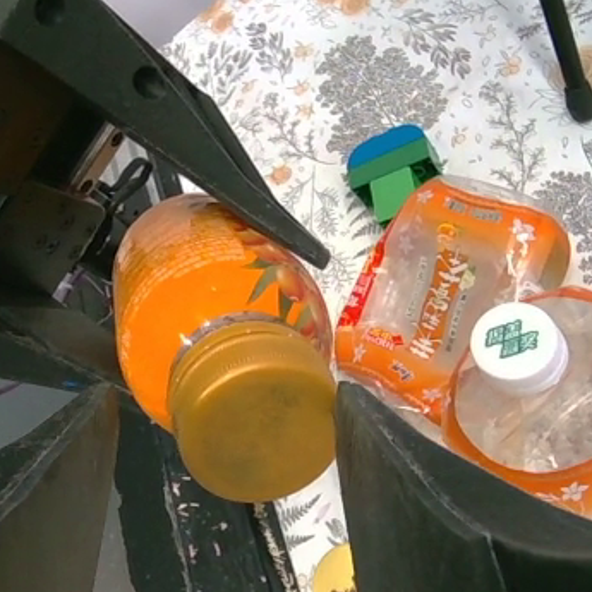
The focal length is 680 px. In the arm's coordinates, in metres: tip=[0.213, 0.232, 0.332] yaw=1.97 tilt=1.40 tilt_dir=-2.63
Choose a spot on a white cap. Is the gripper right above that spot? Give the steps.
White cap: at (519, 349)
Spot straight below the gripper: (226, 396)
Error right in the picture ≈ 0.045 m
Error up in the picture ≈ 0.044 m
Picture right, in the arm's axes = (cos(yaw), sin(yaw)) = (cos(1.97), sin(1.97)) = (-0.389, 0.921)
Picture up, in the arm's axes = (-sin(yaw), cos(yaw)) = (-0.921, -0.389)
Move = error right * picture right + error up * picture up = 0.045 * (-0.389, 0.921) + 0.044 * (-0.921, -0.389) = (-0.058, 0.024) m
New position = tip + move = (0.213, 0.232) + (-0.058, 0.024) = (0.155, 0.256) m
Distance to move = sqrt((-0.058)^2 + 0.024^2) = 0.063 m
Lined up (within 0.02 m)? 0.063 >= 0.02, so no
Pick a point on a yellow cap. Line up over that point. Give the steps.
Yellow cap: at (253, 388)
Spot straight below the gripper: (226, 396)
Error right in the picture ≈ 0.007 m
Error up in the picture ≈ 0.000 m
Picture right, in the arm's axes = (cos(yaw), sin(yaw)) = (cos(1.97), sin(1.97)) = (-0.389, 0.921)
Picture up, in the arm's axes = (-sin(yaw), cos(yaw)) = (-0.921, -0.389)
Move = error right * picture right + error up * picture up = 0.007 * (-0.389, 0.921) + 0.000 * (-0.921, -0.389) = (-0.003, 0.006) m
New position = tip + move = (0.213, 0.232) + (-0.003, 0.006) = (0.210, 0.238) m
Distance to move = sqrt((-0.003)^2 + 0.006^2) = 0.007 m
Lined up to begin with (within 0.02 m)? 0.007 < 0.02, so yes
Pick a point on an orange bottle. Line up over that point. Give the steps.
Orange bottle: at (218, 309)
Spot straight below the gripper: (226, 396)
Error right in the picture ≈ -0.007 m
Error up in the picture ≈ 0.027 m
Picture right, in the arm's axes = (cos(yaw), sin(yaw)) = (cos(1.97), sin(1.97)) = (-0.389, 0.921)
Picture up, in the arm's axes = (-sin(yaw), cos(yaw)) = (-0.921, -0.389)
Move = error right * picture right + error up * picture up = -0.007 * (-0.389, 0.921) + 0.027 * (-0.921, -0.389) = (-0.022, -0.017) m
New position = tip + move = (0.213, 0.232) + (-0.022, -0.017) = (0.191, 0.215) m
Distance to move = sqrt((-0.022)^2 + (-0.017)^2) = 0.028 m
Lined up to begin with (within 0.02 m)? 0.028 >= 0.02, so no
